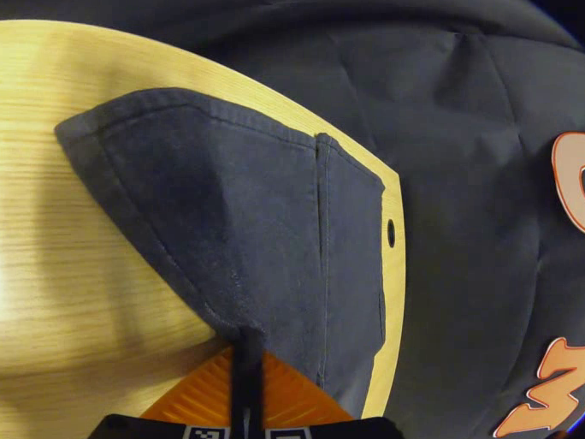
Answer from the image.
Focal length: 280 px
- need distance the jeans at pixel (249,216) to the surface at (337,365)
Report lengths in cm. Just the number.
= 22.4
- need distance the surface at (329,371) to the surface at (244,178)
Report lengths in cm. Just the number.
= 23.9
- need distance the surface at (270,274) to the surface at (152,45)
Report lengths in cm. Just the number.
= 19.8
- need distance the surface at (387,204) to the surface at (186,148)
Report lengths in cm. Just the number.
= 43.0
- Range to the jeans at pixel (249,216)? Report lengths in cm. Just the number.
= 17.4
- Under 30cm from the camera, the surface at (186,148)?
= yes
